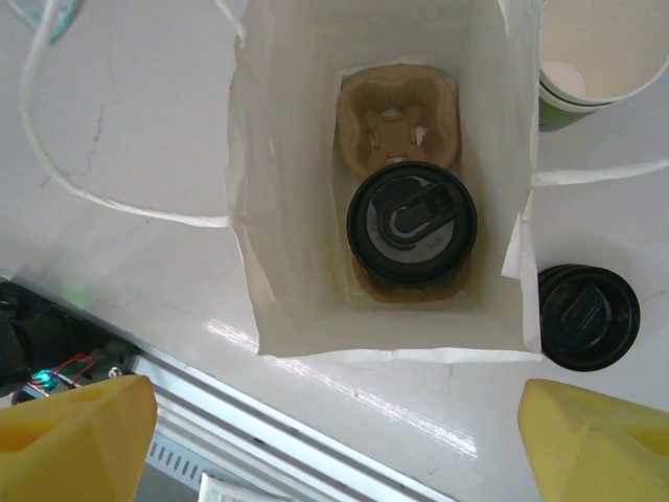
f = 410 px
> Find the depth of the pulp carrier at (x=396, y=105). I need it in cm. Format: JSON
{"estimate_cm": 39.8}
> Please estimate how far the pulp carrier at (x=396, y=105) lies from the takeout coffee at (x=413, y=224). I need it in cm. Format: JSON
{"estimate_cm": 17.7}
> How far is the paper bag at (x=287, y=209) from the point at (x=624, y=436)? I need it in cm. Format: JSON
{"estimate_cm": 20.2}
> Compare the depth of the point at (x=198, y=175) and the takeout coffee at (x=413, y=224). Which is farther? Format: JSON
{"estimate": "point at (x=198, y=175)"}
> How far away does the paper bag at (x=287, y=209) sit from the point where this was shot? I need it in cm. Format: JSON
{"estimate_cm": 24.7}
> Quick one: depth of the point at (x=260, y=258)? I need it in cm. Format: JSON
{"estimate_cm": 19.1}
